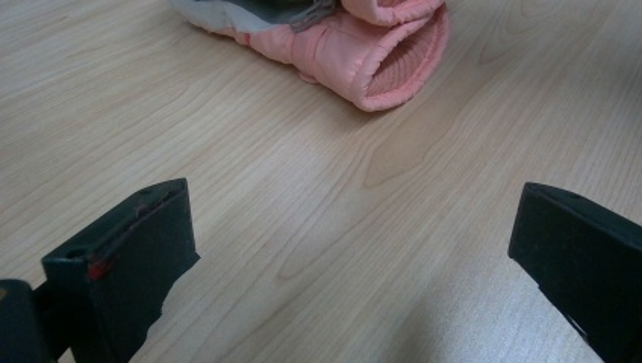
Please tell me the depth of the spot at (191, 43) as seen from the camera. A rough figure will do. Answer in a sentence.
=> The photo places the spot at (191, 43) at a depth of 0.24 m.
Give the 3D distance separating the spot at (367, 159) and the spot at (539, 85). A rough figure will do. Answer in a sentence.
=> Measured in 3D, the distance from the spot at (367, 159) to the spot at (539, 85) is 0.12 m.
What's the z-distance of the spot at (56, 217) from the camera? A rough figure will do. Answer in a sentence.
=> From the viewpoint of this photo, the spot at (56, 217) is 0.15 m away.
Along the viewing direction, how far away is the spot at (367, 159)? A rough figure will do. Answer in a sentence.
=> From where the picture was taken, the spot at (367, 159) is about 0.17 m away.
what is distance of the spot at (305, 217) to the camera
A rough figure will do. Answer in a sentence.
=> The camera is separated from the spot at (305, 217) by 0.15 m.
